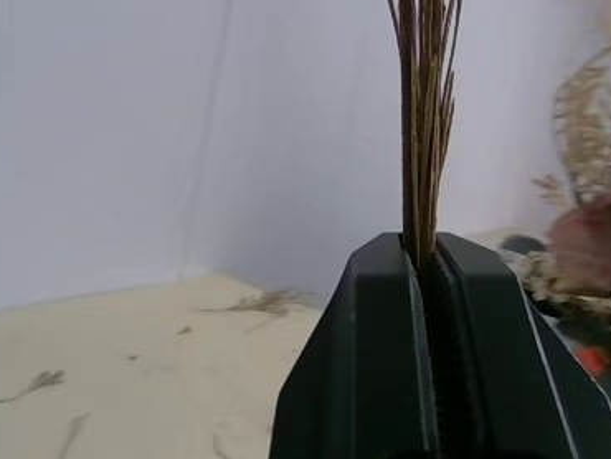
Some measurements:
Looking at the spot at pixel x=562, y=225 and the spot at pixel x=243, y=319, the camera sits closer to the spot at pixel x=562, y=225.
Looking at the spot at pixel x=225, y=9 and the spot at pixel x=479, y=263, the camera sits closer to the spot at pixel x=479, y=263.
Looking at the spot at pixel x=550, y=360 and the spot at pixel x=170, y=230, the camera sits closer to the spot at pixel x=550, y=360.
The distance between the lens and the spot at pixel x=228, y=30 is 32.9 in.
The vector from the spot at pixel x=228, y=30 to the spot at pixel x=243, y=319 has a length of 14.4 in.
